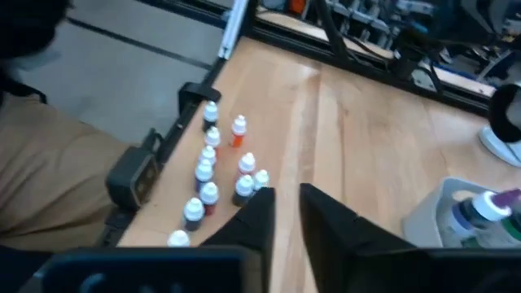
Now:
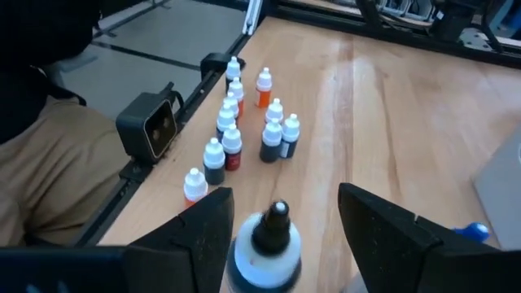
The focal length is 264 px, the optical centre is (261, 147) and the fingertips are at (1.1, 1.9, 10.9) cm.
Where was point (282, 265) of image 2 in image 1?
out of view
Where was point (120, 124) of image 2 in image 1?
[110, 184]
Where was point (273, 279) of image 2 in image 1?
out of view
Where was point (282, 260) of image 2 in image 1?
out of view
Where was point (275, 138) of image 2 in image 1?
[247, 190]
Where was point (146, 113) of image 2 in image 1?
[133, 172]
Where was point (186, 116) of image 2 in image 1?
[166, 155]
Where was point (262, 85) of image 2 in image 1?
[237, 130]
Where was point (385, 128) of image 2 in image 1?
[340, 169]
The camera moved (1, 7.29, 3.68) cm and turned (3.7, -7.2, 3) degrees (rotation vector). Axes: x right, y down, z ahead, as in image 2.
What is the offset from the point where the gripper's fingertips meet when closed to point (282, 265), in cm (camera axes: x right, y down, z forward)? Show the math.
In image 1: out of view, so can't triangulate
Depth ≈ 10.1 cm
Right of the camera = (x - centre x) · depth / focal length = (282 - 261) · 10.1 / 264 = 0.8 cm
Down from the camera = (y - centre y) · depth / focal length = (265 - 147) · 10.1 / 264 = 4.5 cm
Offset = (right, down, depth) - fingertips = (0.8, 4.5, 10.1) - (1.1, 1.9, 10.9) = (-0.3, 2.6, -0.8) cm
Between the fingers? no
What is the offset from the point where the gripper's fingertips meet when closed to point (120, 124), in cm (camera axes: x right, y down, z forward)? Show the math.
In image 1: (110, 184)
Lens distortion: small
With the camera's turn undone = (110, 184) rotated by (-3.7, 7.2, -3) degrees = (152, 205)
Shift in y = 205 - 124 = 81 px
Pixels from centre = 205 - 147 = 58 px
Depth = (focal length · move down - pixels from centre · move ahead) / shift = (264 · 7.29 - 58 · 3.68) / 81 = (1924.56 - 213.44) / 81 = 1711.12 / 81 = 21.1 cm
Right of the camera = (x - centre x) · depth / focal length = (120 - 261) · 21.1 / 264 = -11.3 cm
Down from the camera = (y - centre y) · depth / focal length = (124 - 147) · 21.1 / 264 = -1.8 cm
Offset = (right, down, depth) - fingertips = (-11.3, -1.8, 21.1) - (1.1, 1.9, 10.9) = (-12.4, -3.7, 10.2) cm
Between the fingers? no
